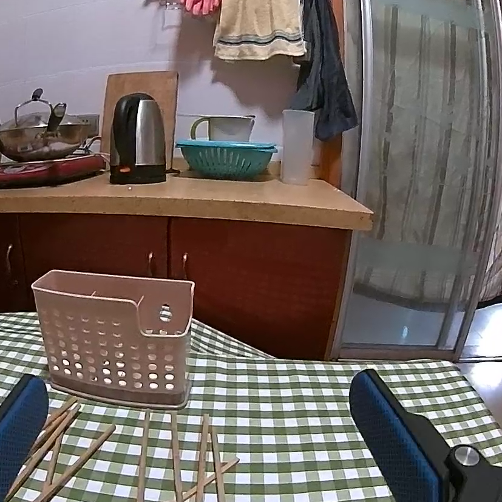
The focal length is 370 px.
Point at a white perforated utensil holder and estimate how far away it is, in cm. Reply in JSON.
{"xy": [118, 335], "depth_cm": 39.6}
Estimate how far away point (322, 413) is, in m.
0.417
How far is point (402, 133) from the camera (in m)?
1.321
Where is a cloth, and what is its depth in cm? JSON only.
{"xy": [259, 25], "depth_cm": 96.1}
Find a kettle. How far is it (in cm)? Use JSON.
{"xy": [138, 154], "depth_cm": 85.7}
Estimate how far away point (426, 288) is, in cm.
151.4
